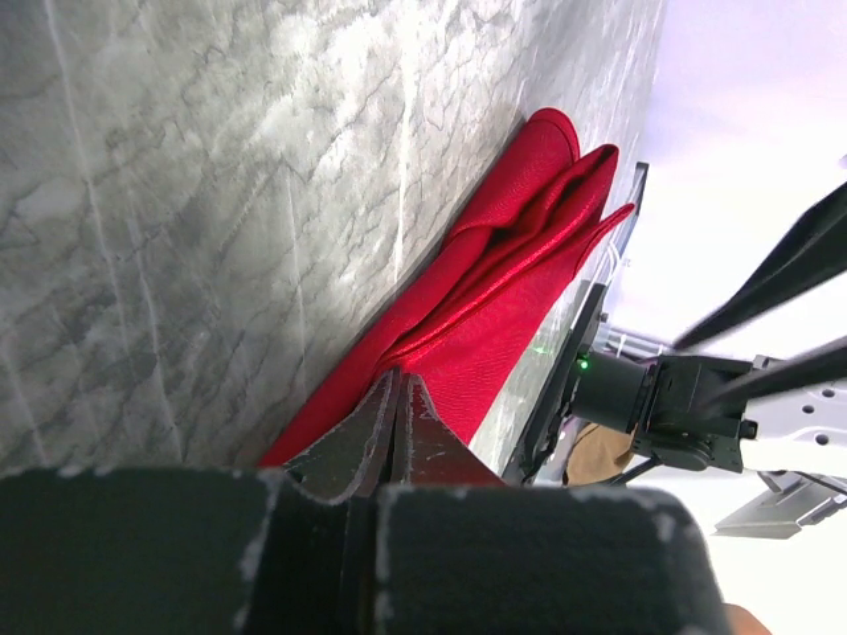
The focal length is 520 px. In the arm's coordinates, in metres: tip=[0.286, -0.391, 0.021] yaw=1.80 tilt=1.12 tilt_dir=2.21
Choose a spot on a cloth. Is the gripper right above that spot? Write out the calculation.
Cloth: pixel (459, 327)
Where the gripper would land: (378, 374)
Error right in the image ~ 0.031 m
Error up in the image ~ 0.004 m
Image right, in the arm's axes = (cos(yaw), sin(yaw)) = (cos(1.80), sin(1.80)) = (-0.227, 0.974)
Image up, in the arm's axes = (-sin(yaw), cos(yaw)) = (-0.974, -0.227)
Move = error right * image right + error up * image up = 0.031 * (-0.227, 0.974) + 0.004 * (-0.974, -0.227) = (-0.011, 0.029) m
Target = tip + move = (0.286, -0.391) + (-0.011, 0.029) = (0.275, -0.362) m
Length of the move = sqrt((-0.011)**2 + 0.029**2) = 0.031 m
Lined up (within 0.02 m)? 0.031 >= 0.02, so no
